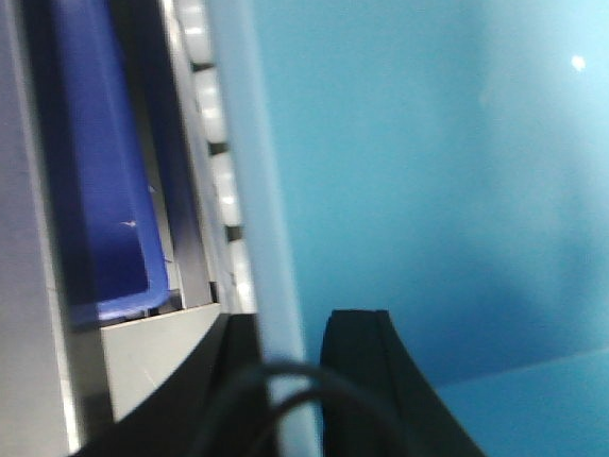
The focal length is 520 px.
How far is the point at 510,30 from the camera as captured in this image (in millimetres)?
193

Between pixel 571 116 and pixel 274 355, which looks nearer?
pixel 274 355

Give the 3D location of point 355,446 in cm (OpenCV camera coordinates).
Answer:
(0.7, 3.0, 7.4)

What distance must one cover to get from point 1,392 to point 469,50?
0.214 metres

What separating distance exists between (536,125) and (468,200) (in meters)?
0.038

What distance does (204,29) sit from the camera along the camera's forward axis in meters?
0.221

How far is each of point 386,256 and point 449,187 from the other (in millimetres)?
35

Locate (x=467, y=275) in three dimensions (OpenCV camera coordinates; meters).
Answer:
(0.061, 0.018, 0.202)

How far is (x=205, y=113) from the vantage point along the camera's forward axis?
0.746 feet

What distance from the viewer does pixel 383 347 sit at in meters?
0.094

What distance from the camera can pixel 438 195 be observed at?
198 millimetres

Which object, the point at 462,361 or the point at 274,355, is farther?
the point at 462,361

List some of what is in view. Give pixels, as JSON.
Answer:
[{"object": "rollers", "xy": [205, 104]}, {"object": "thin dark cable", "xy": [286, 369]}]

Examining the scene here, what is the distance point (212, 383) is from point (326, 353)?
22mm

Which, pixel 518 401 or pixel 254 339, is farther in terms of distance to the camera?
pixel 518 401

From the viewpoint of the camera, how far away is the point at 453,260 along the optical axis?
7.92 inches

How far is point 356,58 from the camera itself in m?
0.191

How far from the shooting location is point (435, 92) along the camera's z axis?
194 millimetres
